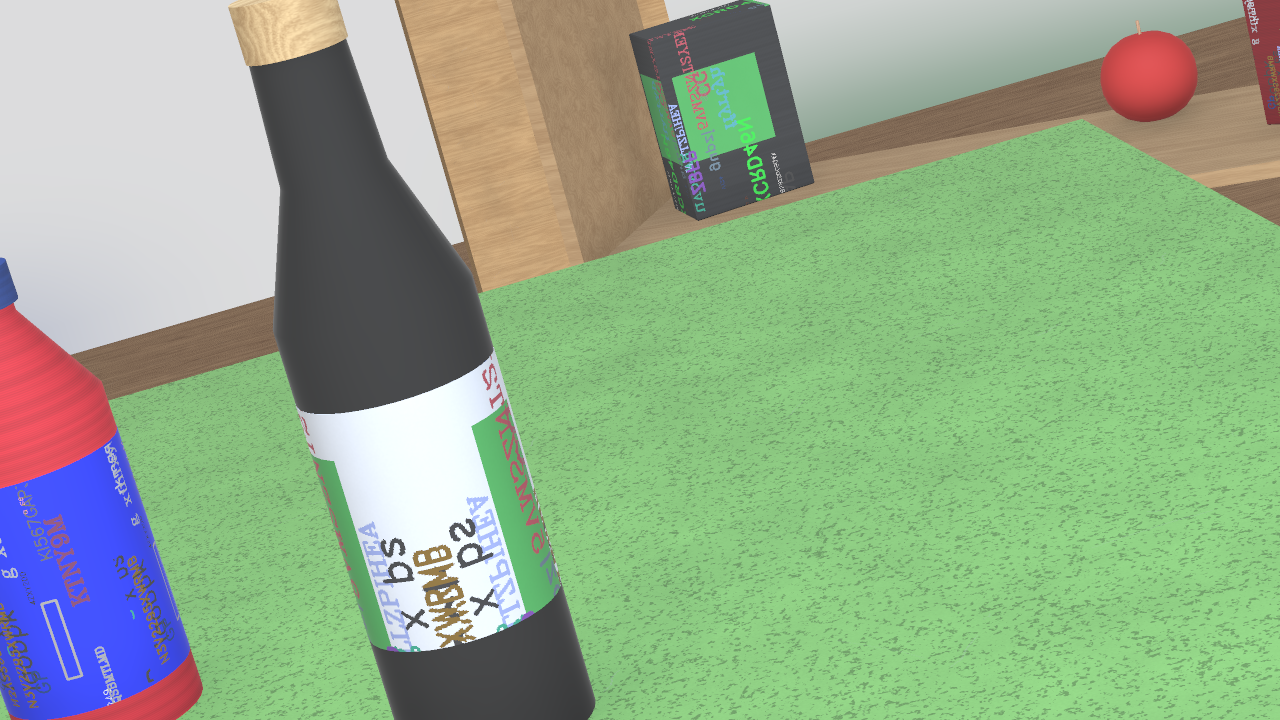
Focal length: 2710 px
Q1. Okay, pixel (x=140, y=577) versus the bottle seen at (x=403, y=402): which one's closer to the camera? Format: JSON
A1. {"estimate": "bottle seen at (x=403, y=402)"}

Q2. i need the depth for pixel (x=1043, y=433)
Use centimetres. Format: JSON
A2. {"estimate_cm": 94.5}

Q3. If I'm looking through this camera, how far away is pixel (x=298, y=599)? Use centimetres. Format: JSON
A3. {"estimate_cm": 98.4}

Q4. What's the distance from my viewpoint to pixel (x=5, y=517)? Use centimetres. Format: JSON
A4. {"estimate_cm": 86.6}

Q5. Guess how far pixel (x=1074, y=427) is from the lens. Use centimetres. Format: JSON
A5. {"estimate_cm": 94.2}

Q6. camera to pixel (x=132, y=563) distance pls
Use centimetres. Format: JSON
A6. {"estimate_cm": 88.7}

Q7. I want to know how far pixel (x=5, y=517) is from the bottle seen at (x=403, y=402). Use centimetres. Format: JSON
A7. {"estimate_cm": 17.5}

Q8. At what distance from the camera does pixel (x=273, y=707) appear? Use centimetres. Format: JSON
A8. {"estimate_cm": 88.7}

